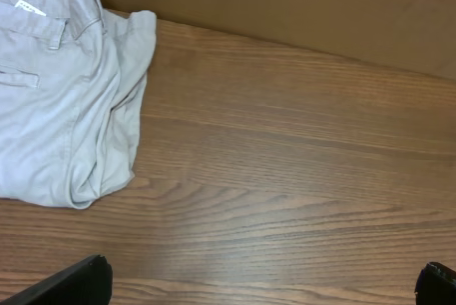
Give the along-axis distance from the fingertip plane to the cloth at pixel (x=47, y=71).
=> ~33.5 cm
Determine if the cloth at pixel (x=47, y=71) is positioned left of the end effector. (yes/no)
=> yes
